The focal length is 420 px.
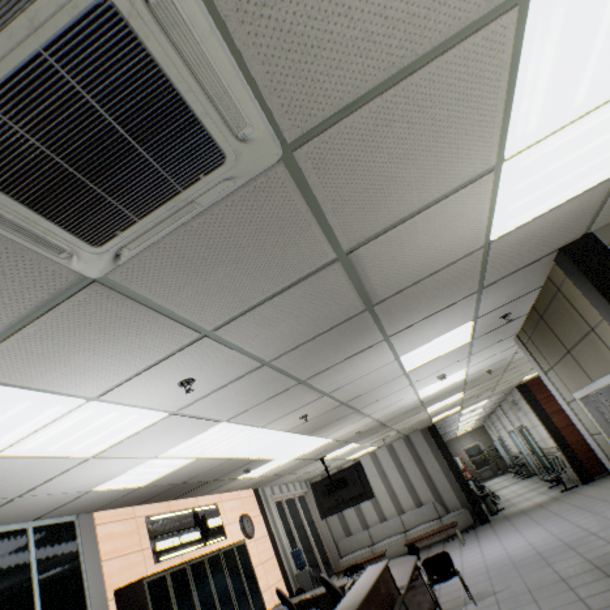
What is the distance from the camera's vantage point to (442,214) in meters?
2.69

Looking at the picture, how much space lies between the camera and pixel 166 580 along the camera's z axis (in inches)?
233

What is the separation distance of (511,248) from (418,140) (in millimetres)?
2067

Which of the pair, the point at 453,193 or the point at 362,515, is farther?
the point at 362,515

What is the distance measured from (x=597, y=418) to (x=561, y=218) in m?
3.46

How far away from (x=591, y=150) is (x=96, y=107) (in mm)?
2892

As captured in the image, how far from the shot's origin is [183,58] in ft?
3.83

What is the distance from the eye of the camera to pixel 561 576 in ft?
21.9

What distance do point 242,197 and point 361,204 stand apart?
2.31 ft

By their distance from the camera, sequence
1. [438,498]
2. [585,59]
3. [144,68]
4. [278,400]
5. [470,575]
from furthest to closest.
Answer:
[438,498] > [470,575] > [278,400] > [585,59] > [144,68]

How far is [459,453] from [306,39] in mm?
33380

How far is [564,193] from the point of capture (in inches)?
125

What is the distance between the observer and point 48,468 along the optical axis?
11.9 feet

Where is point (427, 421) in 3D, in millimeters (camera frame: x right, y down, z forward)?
(3791, 3674, 13571)

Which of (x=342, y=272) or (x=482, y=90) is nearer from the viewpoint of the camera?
(x=482, y=90)

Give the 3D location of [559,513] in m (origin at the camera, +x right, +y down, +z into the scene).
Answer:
(6.18, 5.14, 10.87)

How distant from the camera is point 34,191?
4.23 feet

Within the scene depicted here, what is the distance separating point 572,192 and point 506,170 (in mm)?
996

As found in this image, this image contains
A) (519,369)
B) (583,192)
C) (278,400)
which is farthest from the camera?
(519,369)

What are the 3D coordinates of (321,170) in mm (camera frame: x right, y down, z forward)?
(66, -598, 1887)

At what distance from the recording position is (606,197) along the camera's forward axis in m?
3.61

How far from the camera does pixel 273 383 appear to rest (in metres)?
4.16

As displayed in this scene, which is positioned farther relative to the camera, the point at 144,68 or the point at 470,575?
the point at 470,575
